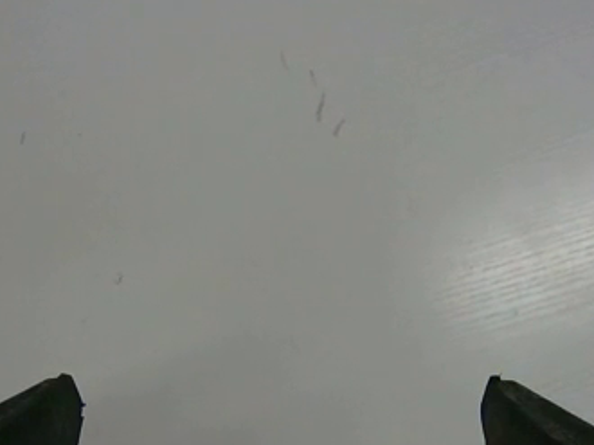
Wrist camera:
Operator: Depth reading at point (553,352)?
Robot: approximately 0.422 meters
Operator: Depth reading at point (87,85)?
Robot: approximately 0.480 meters
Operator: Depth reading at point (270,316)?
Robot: approximately 0.445 meters
